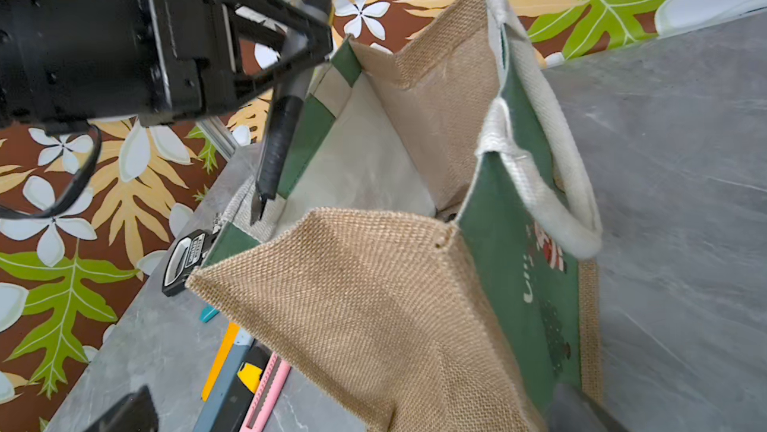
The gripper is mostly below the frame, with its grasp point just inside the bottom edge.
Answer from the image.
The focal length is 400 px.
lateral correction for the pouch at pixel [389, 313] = right by 2.7 centimeters
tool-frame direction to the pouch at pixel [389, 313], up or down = down
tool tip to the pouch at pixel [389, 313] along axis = 11.7 centimeters
